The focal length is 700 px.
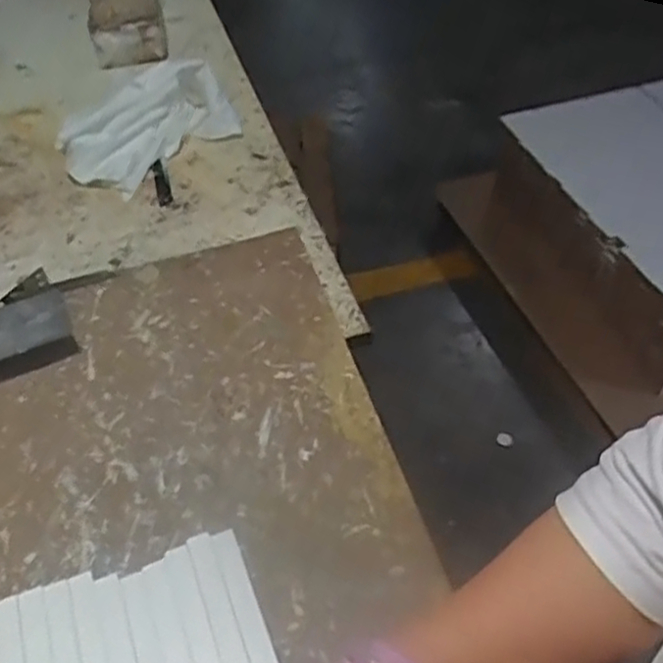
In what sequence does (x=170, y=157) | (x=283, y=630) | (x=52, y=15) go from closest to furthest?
(x=283, y=630)
(x=170, y=157)
(x=52, y=15)

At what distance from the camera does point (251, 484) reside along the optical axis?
540 millimetres

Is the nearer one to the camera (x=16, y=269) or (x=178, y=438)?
(x=178, y=438)

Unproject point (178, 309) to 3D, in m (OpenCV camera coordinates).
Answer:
(-0.148, -0.021, 0.680)

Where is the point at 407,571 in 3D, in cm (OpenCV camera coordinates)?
(5.3, 16.6, 48.7)

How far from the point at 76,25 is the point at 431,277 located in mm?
1075

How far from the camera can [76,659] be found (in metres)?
0.420

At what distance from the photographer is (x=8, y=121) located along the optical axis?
1042 mm

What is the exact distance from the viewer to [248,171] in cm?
88.1

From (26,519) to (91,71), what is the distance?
0.813 meters

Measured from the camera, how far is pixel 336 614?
1.546ft

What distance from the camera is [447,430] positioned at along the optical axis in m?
1.570

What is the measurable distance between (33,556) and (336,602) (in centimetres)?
22.5

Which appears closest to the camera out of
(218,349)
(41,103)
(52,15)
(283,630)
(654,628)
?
(654,628)

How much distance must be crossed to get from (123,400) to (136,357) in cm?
4.9

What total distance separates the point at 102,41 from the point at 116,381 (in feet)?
2.197

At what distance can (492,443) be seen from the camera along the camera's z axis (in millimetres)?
1536

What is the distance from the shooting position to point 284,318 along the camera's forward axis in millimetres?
676

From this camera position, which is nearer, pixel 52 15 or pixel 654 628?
pixel 654 628

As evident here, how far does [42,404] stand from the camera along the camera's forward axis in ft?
2.018

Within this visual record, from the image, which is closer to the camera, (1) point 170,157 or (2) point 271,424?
(2) point 271,424

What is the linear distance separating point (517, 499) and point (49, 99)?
112.5 cm

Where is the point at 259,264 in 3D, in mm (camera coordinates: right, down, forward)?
(-73, -68, 710)
